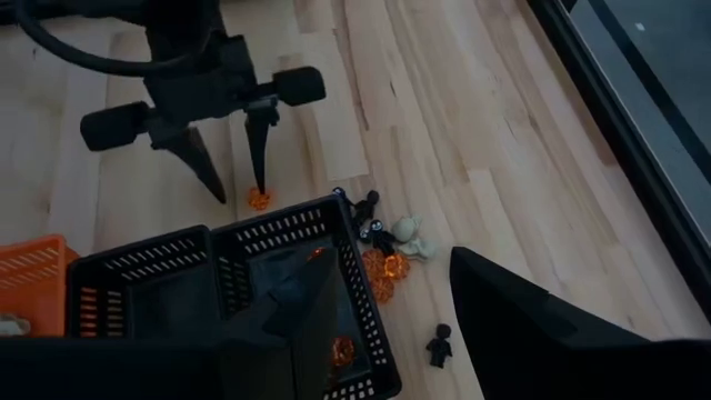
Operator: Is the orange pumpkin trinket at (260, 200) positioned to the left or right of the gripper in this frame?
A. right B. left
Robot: B. left
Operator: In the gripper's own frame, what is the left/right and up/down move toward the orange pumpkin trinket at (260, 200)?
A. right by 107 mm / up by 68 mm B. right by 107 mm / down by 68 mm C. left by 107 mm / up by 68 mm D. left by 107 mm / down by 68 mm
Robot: D. left by 107 mm / down by 68 mm
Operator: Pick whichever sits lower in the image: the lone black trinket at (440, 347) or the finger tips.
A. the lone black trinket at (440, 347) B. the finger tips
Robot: A. the lone black trinket at (440, 347)
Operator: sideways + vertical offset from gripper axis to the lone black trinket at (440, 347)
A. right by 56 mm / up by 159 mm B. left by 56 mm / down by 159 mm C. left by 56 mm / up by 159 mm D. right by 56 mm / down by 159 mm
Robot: D. right by 56 mm / down by 159 mm
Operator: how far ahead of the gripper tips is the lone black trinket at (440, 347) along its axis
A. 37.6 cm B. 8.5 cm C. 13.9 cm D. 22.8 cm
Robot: C. 13.9 cm
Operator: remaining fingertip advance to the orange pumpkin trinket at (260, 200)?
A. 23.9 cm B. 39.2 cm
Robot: A. 23.9 cm
